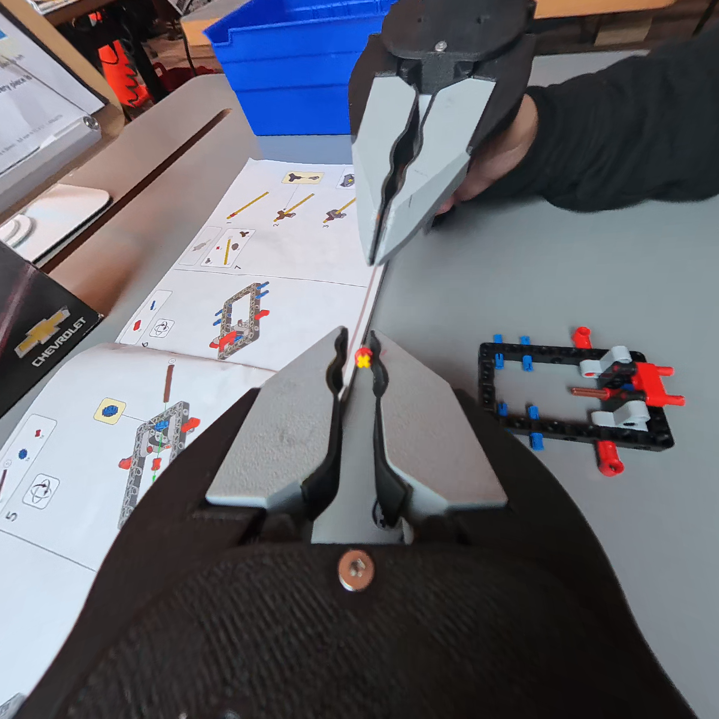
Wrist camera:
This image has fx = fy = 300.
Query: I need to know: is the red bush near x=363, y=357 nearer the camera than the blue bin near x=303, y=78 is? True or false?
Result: true
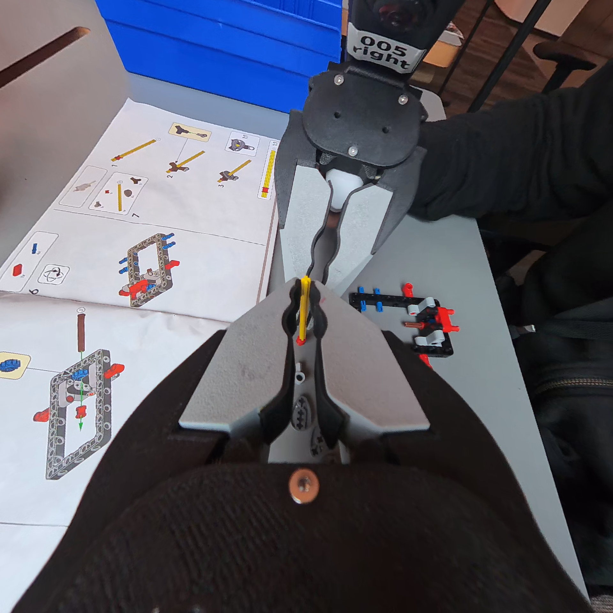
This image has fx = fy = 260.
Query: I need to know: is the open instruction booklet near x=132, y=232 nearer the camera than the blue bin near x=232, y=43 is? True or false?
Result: true
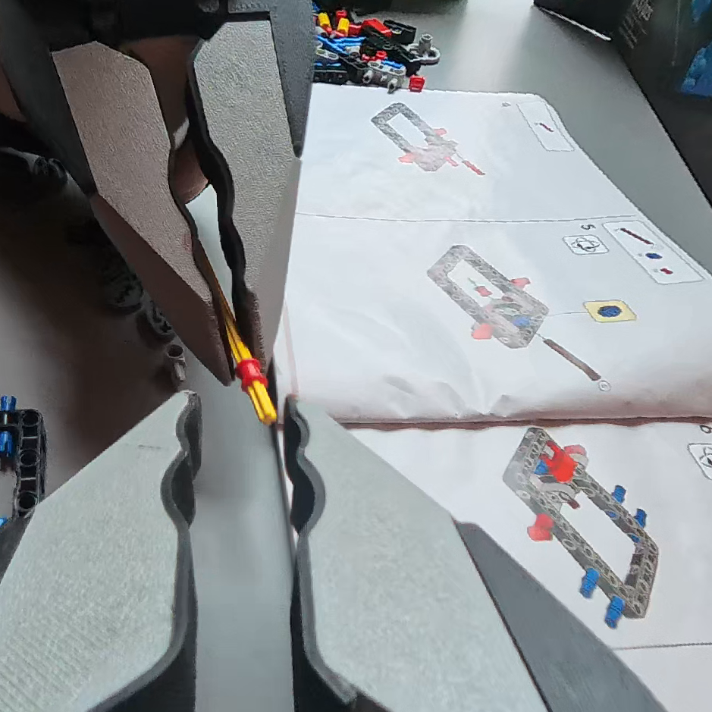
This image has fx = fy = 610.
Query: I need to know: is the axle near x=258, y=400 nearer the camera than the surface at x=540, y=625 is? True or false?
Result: false
